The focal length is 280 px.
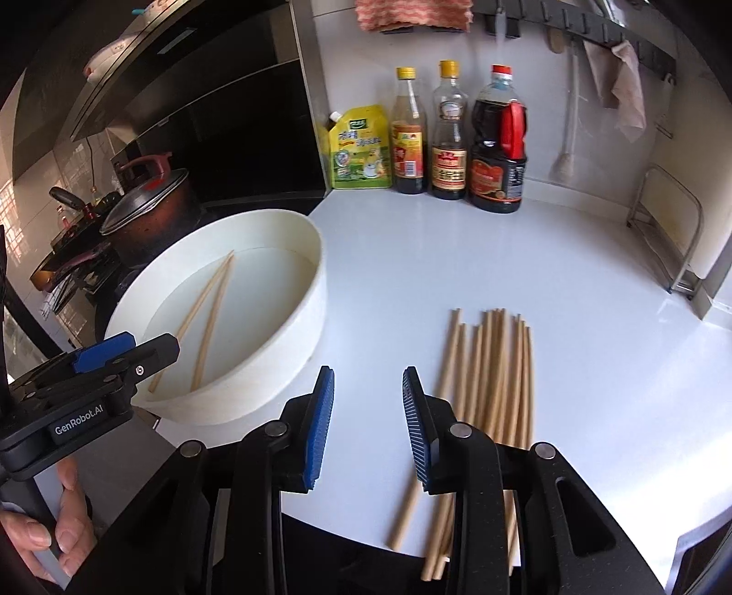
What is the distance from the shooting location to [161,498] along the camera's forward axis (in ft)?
0.149

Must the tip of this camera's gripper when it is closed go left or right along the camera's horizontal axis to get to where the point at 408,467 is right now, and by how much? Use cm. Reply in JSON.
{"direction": "right", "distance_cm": 3.1}

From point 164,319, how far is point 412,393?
14.16 inches

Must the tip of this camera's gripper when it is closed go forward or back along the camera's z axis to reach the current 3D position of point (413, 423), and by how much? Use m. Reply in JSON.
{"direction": "back", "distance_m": 0.041}

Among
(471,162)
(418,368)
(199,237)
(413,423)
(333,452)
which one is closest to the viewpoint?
(413,423)

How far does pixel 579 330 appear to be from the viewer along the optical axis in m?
0.252

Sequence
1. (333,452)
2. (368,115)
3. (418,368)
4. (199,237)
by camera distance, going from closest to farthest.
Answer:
(333,452) → (418,368) → (199,237) → (368,115)

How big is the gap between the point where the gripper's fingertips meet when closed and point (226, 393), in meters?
0.116

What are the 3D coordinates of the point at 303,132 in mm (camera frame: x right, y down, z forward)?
(-122, -342, 445)

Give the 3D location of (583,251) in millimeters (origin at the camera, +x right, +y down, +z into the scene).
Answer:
(341, -97, 342)

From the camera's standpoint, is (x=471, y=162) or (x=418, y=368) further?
(x=471, y=162)

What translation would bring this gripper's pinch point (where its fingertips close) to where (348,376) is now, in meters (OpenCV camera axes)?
(-0.018, 0.023, 0.127)

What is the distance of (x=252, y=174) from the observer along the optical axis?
54.7 centimetres

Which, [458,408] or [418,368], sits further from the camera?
[418,368]

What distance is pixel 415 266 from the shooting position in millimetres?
350

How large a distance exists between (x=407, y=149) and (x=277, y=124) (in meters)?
0.261

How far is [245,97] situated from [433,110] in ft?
1.208

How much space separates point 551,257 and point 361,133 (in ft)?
1.375

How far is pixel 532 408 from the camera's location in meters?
0.204

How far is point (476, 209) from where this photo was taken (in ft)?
1.449

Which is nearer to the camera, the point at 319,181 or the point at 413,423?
the point at 413,423

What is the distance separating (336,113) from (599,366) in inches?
23.81

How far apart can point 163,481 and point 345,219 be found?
1.486 ft

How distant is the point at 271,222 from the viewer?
34.9 centimetres

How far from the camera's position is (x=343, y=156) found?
511 mm

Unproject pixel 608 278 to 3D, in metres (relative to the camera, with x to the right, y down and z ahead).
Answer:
(0.352, -0.049, 0.297)

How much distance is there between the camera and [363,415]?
22.8 centimetres
